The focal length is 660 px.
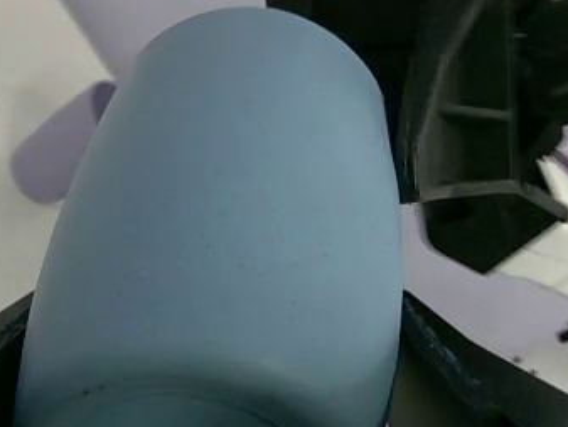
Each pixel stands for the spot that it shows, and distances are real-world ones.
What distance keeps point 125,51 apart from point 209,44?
673 millimetres

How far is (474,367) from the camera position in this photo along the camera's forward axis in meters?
0.10

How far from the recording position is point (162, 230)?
3.91 inches

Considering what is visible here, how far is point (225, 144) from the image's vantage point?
11.2cm

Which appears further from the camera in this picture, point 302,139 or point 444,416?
point 302,139

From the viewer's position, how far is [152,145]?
0.11m

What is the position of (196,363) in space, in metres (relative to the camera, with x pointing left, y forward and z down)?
(0.012, 0.088, 0.020)

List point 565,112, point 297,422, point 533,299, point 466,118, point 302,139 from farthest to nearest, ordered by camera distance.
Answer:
point 533,299 > point 565,112 > point 466,118 > point 302,139 > point 297,422

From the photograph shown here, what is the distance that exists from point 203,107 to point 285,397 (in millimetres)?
55

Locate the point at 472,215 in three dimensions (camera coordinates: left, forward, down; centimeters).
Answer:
(-9.0, 32.0, 0.1)

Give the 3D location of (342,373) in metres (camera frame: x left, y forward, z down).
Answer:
(-0.008, 0.096, 0.023)

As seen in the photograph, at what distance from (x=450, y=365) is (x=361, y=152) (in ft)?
0.15

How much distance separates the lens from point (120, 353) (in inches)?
3.46

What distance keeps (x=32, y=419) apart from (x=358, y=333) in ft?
0.16

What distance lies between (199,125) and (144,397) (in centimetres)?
4.8

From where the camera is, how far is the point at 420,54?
18.1cm

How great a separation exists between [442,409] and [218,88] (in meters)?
0.07

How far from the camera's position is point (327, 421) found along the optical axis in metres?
0.09

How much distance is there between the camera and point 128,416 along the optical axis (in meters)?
0.09

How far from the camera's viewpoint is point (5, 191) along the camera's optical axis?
530 mm

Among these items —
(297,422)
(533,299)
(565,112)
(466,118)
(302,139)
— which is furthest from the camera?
(533,299)

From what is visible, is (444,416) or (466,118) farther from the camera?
(466,118)

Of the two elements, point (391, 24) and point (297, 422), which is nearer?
point (297, 422)
